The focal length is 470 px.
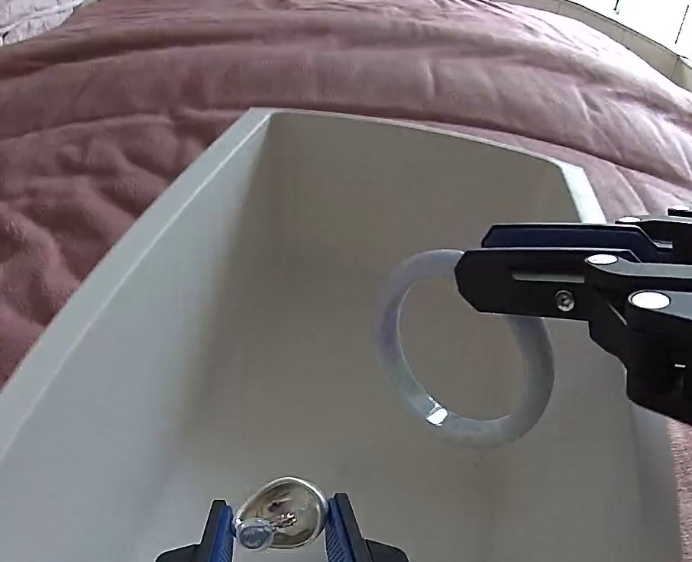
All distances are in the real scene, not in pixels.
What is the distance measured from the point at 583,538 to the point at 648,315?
0.297 feet

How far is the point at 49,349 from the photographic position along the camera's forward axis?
11.3 cm

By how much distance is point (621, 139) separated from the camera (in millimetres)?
498

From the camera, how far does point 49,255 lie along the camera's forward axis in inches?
10.95

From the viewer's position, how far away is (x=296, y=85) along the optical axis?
1.460 feet

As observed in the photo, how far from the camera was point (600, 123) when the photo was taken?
1.661 ft

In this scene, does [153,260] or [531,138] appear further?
[531,138]

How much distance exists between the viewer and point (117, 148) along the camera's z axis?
366 mm

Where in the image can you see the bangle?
(467, 431)

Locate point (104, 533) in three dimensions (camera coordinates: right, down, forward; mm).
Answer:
(-82, 84, 127)

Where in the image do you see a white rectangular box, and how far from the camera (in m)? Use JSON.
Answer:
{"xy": [146, 266], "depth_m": 0.150}

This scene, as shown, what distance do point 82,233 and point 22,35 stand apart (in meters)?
0.749

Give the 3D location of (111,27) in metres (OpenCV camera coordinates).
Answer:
(-0.304, -0.385, 0.542)

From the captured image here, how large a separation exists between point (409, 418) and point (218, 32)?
53.6 cm

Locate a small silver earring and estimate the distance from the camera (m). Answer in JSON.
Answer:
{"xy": [279, 524], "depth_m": 0.104}

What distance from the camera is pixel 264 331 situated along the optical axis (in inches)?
9.63

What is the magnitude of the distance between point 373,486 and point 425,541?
1.32 inches

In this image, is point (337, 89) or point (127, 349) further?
point (337, 89)

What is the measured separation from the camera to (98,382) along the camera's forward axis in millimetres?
127

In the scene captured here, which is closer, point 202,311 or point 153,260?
point 153,260
